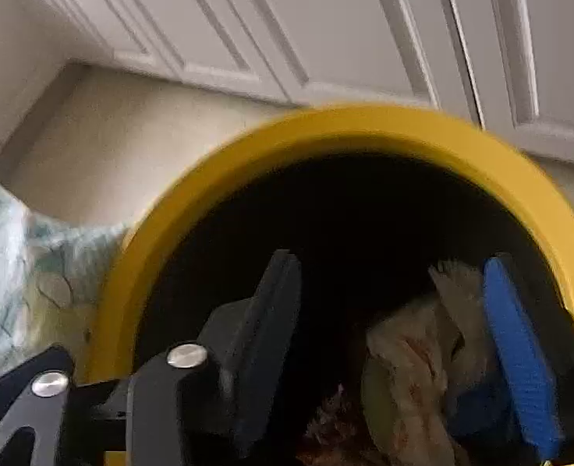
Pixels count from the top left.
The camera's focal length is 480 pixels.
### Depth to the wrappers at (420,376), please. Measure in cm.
33.4

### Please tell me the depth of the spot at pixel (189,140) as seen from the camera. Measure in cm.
120.1

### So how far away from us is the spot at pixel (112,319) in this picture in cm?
26.9

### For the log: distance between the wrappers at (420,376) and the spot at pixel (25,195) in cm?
160.1

